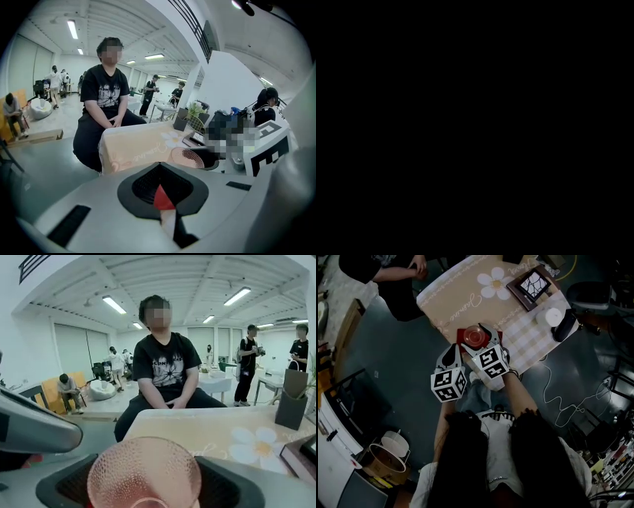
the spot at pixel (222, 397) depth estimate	183 centimeters.
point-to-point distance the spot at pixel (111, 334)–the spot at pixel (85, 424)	429 centimeters.
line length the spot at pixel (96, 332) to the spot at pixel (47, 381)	293 centimeters.
